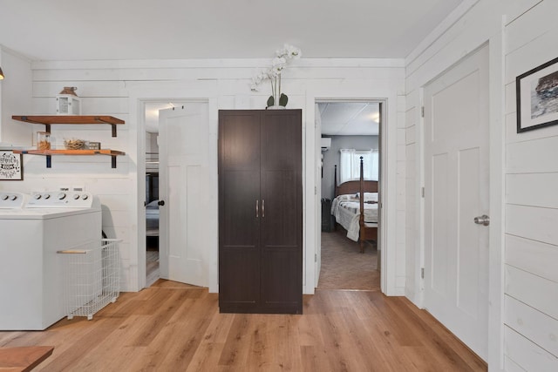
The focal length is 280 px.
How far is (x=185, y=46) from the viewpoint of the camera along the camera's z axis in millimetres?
2650

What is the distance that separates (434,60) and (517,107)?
1072mm

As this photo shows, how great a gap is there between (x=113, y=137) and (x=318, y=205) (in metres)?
2.33

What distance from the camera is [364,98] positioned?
9.49 ft

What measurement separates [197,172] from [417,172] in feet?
7.51

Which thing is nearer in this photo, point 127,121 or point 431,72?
point 431,72

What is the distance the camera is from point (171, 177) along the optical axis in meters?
3.32

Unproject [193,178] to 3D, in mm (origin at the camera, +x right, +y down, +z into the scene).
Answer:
(-973, -90, 3195)

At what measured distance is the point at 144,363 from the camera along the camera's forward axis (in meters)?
1.78

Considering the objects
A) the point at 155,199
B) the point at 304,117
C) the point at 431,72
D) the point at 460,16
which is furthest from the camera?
the point at 155,199

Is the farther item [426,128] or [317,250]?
[317,250]

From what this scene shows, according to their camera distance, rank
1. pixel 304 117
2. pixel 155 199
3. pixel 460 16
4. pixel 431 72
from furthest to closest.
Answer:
pixel 155 199, pixel 304 117, pixel 431 72, pixel 460 16

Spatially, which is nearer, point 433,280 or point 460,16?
point 460,16

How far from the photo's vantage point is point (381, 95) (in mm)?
2887

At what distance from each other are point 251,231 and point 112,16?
204cm

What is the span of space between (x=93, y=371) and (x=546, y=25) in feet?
10.1

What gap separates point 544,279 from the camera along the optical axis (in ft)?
4.41

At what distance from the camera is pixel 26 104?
2.90 meters

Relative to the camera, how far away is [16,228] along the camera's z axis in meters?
2.13

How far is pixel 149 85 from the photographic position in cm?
293

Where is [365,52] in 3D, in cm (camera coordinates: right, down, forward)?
(86, -132, 276)

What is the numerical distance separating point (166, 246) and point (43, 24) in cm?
238

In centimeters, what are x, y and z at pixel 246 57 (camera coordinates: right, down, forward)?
(-33, -131, 284)
